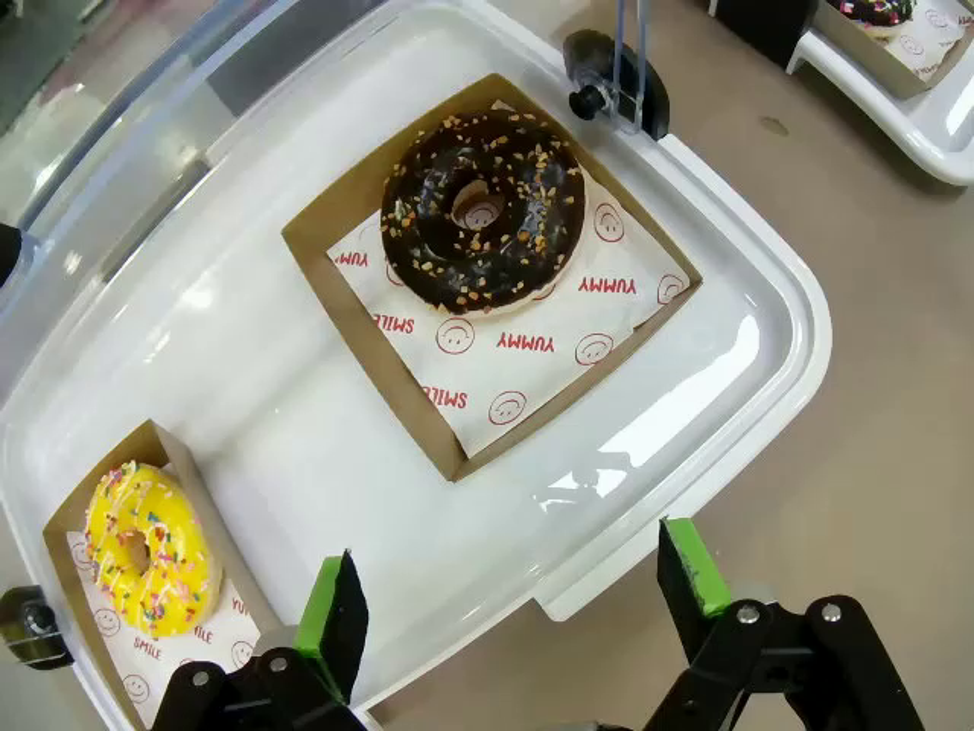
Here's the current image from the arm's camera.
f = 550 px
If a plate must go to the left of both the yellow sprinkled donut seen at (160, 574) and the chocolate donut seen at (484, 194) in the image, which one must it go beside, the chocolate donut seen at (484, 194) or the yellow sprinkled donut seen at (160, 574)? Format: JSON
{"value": "the yellow sprinkled donut"}
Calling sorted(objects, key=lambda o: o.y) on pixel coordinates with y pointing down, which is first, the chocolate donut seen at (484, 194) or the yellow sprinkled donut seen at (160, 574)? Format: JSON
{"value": "the chocolate donut"}
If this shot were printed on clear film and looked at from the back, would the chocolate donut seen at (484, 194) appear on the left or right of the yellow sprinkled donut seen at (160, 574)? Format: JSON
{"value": "left"}
